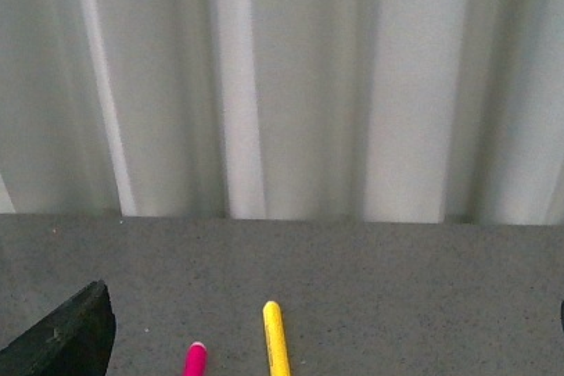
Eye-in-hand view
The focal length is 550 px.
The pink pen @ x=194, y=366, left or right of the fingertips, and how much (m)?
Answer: Something like 0.08 metres left.
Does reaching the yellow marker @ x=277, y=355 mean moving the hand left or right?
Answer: Hmm, left.
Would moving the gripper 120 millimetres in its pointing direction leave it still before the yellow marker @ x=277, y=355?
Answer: Yes.
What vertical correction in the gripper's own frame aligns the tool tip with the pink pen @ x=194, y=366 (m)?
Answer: Go 0.29 metres down.
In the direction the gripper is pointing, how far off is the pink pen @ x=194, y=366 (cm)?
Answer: About 23 centimetres.
